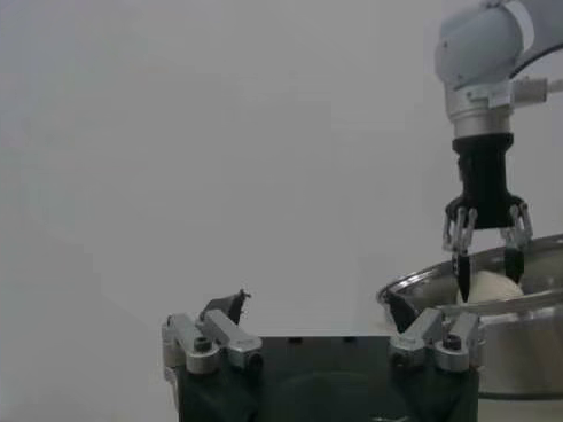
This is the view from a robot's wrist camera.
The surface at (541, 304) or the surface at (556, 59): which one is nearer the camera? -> the surface at (541, 304)
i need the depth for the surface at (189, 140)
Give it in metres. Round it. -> 0.71 meters
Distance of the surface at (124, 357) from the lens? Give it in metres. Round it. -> 0.68 meters
